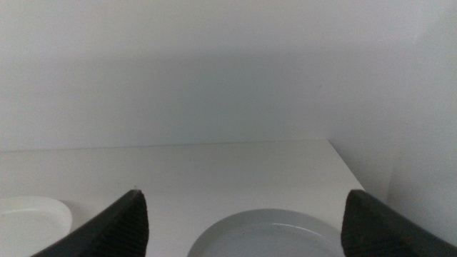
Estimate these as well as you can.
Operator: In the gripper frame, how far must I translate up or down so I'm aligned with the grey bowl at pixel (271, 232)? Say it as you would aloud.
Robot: down seven inches
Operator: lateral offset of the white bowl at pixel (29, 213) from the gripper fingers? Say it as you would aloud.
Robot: left eleven inches
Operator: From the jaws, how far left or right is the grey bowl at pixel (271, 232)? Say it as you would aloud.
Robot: right two inches
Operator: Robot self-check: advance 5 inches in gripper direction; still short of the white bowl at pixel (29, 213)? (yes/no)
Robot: yes
